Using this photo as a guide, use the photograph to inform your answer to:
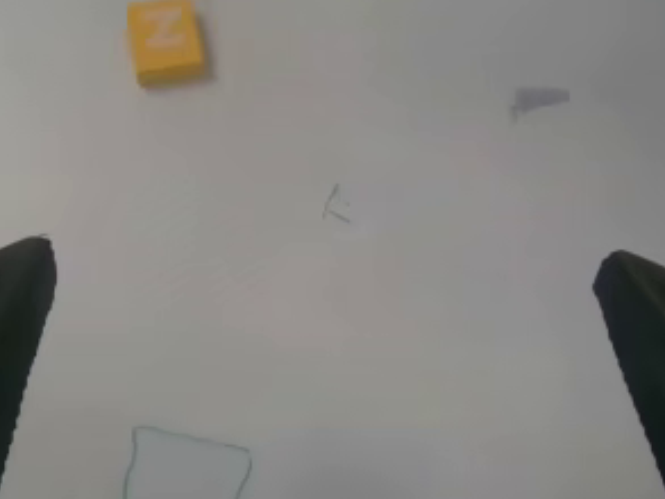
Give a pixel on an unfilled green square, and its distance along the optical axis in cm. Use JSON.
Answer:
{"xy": [187, 495], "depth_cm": 29.4}

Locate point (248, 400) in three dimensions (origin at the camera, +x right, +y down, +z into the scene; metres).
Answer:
(-0.036, 0.064, 0.305)

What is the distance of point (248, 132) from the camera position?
0.322 m

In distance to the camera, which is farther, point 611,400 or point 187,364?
point 611,400

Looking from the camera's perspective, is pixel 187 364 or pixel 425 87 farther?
pixel 425 87

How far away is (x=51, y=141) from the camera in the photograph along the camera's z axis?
0.307 meters

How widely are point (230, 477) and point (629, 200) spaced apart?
8.54 inches

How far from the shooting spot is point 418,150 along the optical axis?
334 millimetres

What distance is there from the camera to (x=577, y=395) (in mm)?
330

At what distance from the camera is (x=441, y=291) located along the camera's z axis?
0.327 metres

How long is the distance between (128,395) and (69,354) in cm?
3.0

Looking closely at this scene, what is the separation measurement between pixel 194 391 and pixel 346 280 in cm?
8.0

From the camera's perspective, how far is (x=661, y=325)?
0.362ft

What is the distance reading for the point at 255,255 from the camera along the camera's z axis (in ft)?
1.032

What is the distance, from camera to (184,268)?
1.012 feet

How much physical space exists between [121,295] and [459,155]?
0.160 meters

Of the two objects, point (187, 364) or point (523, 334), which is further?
point (523, 334)

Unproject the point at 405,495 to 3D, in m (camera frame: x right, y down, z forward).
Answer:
(0.030, 0.105, 0.310)
